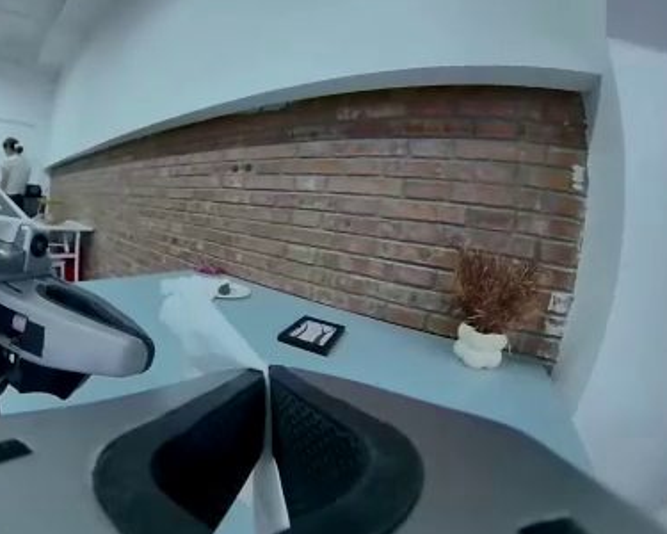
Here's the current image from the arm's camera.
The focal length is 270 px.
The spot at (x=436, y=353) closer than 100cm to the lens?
Yes
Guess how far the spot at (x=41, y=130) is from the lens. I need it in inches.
Estimated at 90.5in.
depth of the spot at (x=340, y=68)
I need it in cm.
Depth: 65.0cm.
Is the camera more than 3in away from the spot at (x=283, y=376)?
Yes
